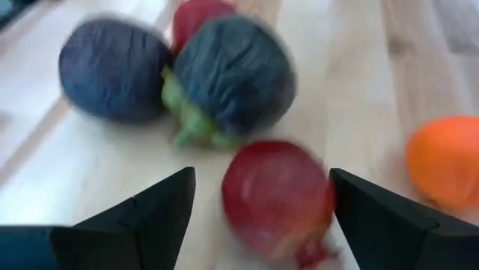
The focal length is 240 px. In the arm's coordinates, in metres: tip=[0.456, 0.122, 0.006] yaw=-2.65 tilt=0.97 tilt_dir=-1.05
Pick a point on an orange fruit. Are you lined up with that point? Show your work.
Orange fruit: at (443, 145)
Where the gripper would land if it went straight down: (263, 178)
Error right in the picture ≈ 0.078 m
Error up in the picture ≈ 0.009 m
Picture right, in the arm's axes = (cos(yaw), sin(yaw)) = (cos(-2.65), sin(-2.65)) = (-0.882, -0.472)
Picture up, in the arm's axes = (-sin(yaw), cos(yaw)) = (0.472, -0.882)
Move = error right × picture right + error up × picture up = 0.078 × (-0.882, -0.472) + 0.009 × (0.472, -0.882) = (-0.065, -0.045) m
New position = tip + move = (0.456, 0.122) + (-0.065, -0.045) = (0.391, 0.077) m
Length of the move = √((-0.065)² + (-0.045)²) = 0.079 m
Lined up (within 0.02 m)? 0.079 ≥ 0.02, so no
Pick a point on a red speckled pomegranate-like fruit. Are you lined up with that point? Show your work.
Red speckled pomegranate-like fruit: at (277, 187)
Where the gripper would land if it went straight down: (263, 178)
Error right in the picture ≈ 0.003 m
Error up in the picture ≈ -0.018 m
Picture right, in the arm's axes = (cos(yaw), sin(yaw)) = (cos(-2.65), sin(-2.65)) = (-0.882, -0.472)
Picture up, in the arm's axes = (-sin(yaw), cos(yaw)) = (0.472, -0.882)
Move = error right × picture right + error up × picture up = 0.003 × (-0.882, -0.472) + (-0.018) × (0.472, -0.882) = (-0.011, 0.014) m
New position = tip + move = (0.456, 0.122) + (-0.011, 0.014) = (0.445, 0.136) m
Length of the move = √((-0.011)² + 0.014²) = 0.018 m
Lined up (within 0.02 m)? 0.018 < 0.02, so yes
